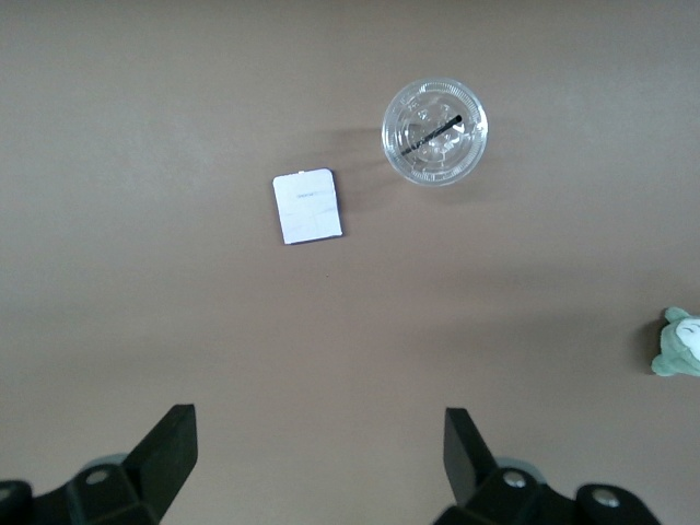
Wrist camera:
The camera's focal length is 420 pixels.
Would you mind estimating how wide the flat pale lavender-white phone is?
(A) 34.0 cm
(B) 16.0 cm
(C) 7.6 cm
C
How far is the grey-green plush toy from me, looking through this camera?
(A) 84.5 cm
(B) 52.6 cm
B
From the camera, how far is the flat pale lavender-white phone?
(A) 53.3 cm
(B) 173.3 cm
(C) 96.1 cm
A
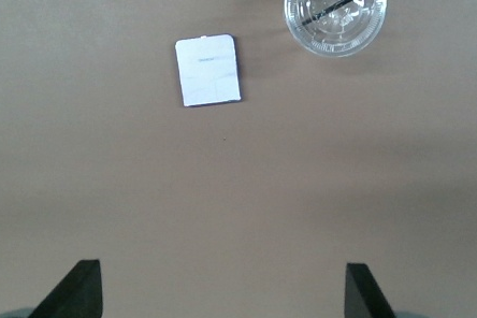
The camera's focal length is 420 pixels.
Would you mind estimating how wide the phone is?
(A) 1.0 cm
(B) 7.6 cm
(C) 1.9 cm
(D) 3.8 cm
B
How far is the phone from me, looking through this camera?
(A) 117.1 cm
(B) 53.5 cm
B
